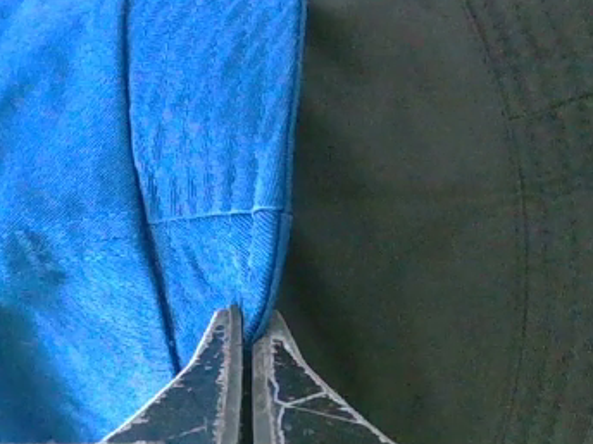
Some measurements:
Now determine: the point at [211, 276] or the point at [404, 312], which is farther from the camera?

the point at [404, 312]

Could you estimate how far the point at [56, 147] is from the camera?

14.7 centimetres

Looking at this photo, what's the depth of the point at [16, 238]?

14.4 centimetres

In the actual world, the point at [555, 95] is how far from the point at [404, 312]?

5.8 centimetres

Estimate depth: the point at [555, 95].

15.1 centimetres

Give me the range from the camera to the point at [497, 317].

15.1 centimetres

